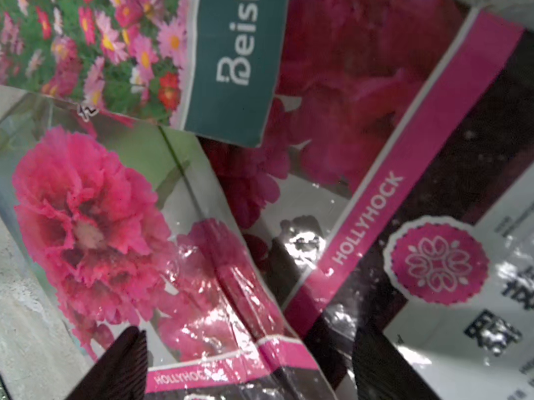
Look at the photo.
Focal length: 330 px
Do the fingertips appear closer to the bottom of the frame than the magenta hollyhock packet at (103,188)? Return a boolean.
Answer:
true
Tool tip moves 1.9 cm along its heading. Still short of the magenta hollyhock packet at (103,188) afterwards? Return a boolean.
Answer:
true
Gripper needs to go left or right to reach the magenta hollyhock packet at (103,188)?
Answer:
left
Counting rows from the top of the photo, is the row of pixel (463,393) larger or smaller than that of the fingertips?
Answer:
larger
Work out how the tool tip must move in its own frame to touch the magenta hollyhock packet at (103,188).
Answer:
left: 4.9 cm, up: 2.6 cm, forward: 3.5 cm
